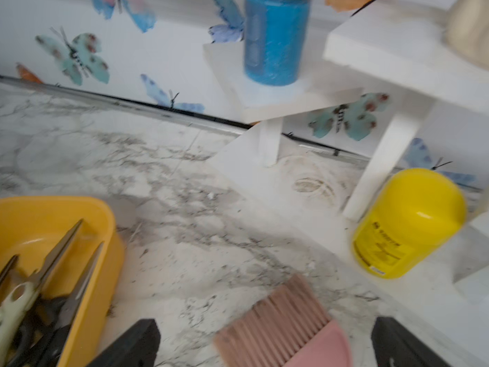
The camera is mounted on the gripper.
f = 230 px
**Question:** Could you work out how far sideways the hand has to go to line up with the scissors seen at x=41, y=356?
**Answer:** The off-center distance of the scissors seen at x=41, y=356 from the gripper centerline is 199 millimetres to the left.

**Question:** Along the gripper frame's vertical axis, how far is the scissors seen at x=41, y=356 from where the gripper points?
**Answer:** The gripper-frame vertical offset from the gripper line to the scissors seen at x=41, y=356 comes out to 126 millimetres down.

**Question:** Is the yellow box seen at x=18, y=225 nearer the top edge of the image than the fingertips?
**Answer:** Yes.

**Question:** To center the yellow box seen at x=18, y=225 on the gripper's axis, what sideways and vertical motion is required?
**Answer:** In the gripper's frame, pointing the fingers straight at the yellow box seen at x=18, y=225 calls for a shift of 289 millimetres to the left and 60 millimetres down.

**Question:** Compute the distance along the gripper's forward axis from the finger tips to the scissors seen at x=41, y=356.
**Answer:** Measured along the approach axis, the fingertips are short of the scissors seen at x=41, y=356 by 68 millimetres.

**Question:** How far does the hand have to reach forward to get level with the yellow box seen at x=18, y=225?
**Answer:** In the pointing direction, the distance still to close between the jaws and the yellow box seen at x=18, y=225 is 173 millimetres.

